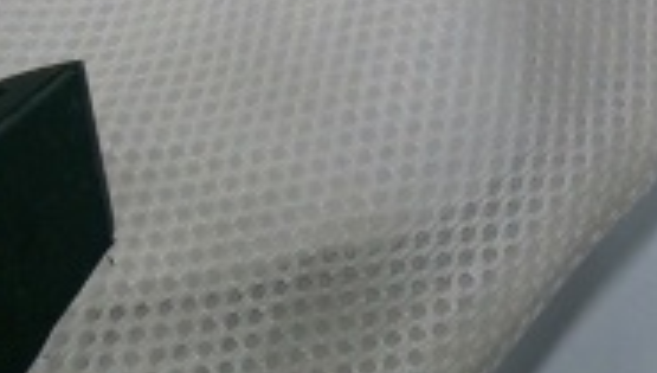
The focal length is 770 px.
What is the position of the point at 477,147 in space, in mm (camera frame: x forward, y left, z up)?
(148, -29, 8)

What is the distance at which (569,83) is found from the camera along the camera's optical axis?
0.503ft

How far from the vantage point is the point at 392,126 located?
0.151 metres

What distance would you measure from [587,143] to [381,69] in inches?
1.74

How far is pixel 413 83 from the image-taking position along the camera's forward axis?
155 mm

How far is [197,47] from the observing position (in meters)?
0.166

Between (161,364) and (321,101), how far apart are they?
0.187 feet

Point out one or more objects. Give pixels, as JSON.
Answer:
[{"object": "mesh", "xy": [289, 8]}]

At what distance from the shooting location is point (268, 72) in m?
0.161

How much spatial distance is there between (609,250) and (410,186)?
0.044m

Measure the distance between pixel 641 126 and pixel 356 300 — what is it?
6.7cm

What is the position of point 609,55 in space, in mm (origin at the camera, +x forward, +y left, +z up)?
(156, -59, 28)

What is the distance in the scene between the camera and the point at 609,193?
0.481 ft

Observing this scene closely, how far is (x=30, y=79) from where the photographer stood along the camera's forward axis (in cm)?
8.6

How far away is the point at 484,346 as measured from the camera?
136 millimetres

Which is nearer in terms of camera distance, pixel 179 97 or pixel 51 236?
pixel 51 236

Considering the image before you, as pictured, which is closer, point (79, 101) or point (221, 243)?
point (79, 101)
